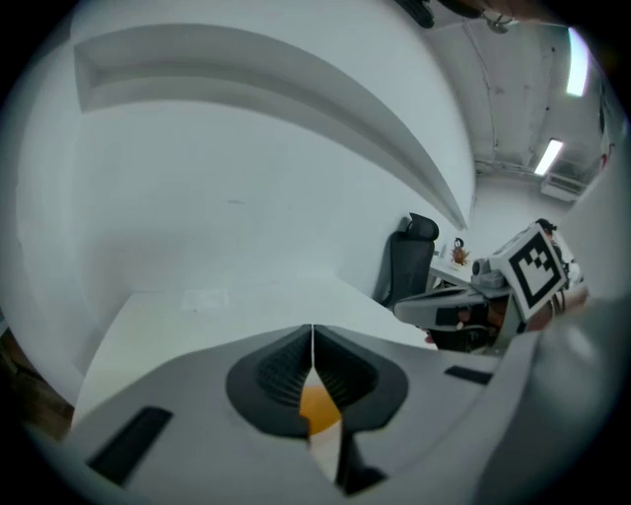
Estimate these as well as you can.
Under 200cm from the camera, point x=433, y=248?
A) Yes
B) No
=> A)
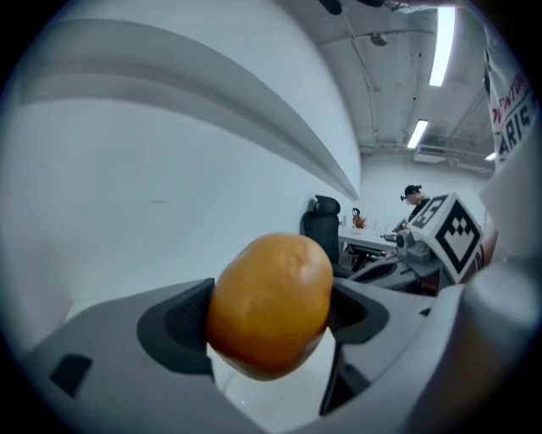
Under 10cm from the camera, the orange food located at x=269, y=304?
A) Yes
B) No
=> A)
